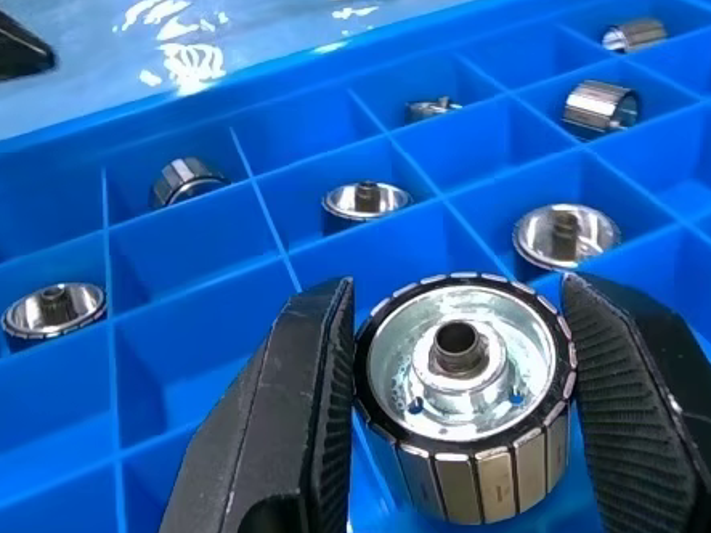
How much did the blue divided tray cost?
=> The photo can't tell me what the blue tray cost.
Distance of the ribbed silver metal roller at (467, 397) from the lens, in centimeters?
=> 9.5 centimetres
dist the ribbed silver metal roller at (467, 397) to the surface at (89, 309), in centimeters?
=> 16.2 centimetres
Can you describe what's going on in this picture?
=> Two black gripper fingers are on either side of a round metal part with a hollow post in its middle and flat segments around its rim. Below it is a bright blue tray divided into compartments, some empty and some holding similar metal parts upright or on their sides. A shiny, pale blue surface is visible beyond the tray.
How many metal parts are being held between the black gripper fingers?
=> One metal part is held between the gripper fingers.
